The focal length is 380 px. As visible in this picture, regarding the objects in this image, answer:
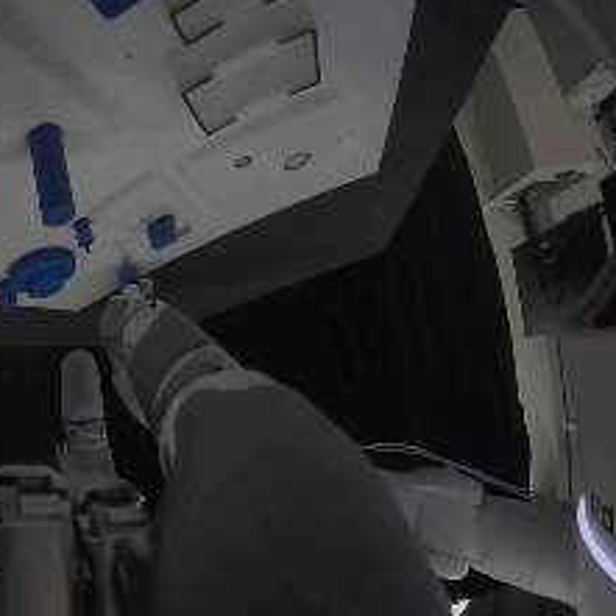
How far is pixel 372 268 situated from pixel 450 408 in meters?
0.471

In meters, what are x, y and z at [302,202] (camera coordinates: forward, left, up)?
(0.416, 0.003, 0.091)

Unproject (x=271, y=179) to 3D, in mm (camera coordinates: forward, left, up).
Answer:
(336, 28, 91)

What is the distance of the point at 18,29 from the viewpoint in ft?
0.351

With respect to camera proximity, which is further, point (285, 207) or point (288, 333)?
point (288, 333)

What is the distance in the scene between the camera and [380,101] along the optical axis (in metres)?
0.288

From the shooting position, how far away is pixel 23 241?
0.232 metres

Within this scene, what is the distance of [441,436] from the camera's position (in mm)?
1321

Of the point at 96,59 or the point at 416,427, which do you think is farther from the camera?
the point at 416,427

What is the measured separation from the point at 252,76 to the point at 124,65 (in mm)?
63

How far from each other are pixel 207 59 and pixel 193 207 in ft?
0.548

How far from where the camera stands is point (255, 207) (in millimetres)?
380

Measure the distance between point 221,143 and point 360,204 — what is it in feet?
0.895

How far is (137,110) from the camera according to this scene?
0.627ft

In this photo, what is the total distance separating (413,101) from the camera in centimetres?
30.3

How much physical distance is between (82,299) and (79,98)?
13.16 inches

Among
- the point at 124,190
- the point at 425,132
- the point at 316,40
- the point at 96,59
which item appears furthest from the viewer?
the point at 425,132

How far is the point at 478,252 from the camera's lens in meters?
1.383

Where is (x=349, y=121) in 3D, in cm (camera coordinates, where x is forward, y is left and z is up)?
(29.6, -3.7, 11.6)

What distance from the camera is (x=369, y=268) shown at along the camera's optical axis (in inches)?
53.02

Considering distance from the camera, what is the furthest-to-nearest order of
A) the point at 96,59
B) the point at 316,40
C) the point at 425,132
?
the point at 425,132 > the point at 316,40 > the point at 96,59

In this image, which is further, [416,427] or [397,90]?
[416,427]

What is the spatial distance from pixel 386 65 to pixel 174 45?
14.2 cm
